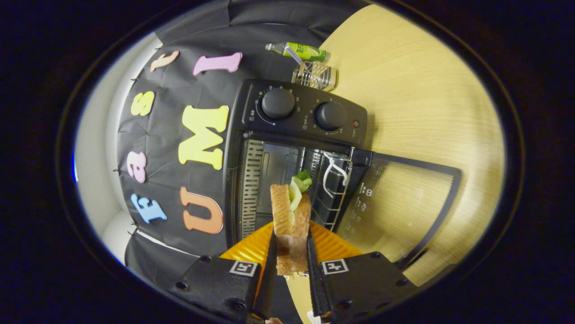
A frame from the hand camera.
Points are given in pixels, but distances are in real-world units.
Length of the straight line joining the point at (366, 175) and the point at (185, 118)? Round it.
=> Just about 86 centimetres.
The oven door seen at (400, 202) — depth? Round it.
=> Its depth is about 12 centimetres.
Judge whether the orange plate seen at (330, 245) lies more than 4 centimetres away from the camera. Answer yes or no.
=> yes
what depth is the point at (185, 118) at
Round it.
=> Roughly 60 centimetres from the viewpoint.
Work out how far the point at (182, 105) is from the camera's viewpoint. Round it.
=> About 58 centimetres from the camera.
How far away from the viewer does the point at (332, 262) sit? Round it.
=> Around 6 centimetres.
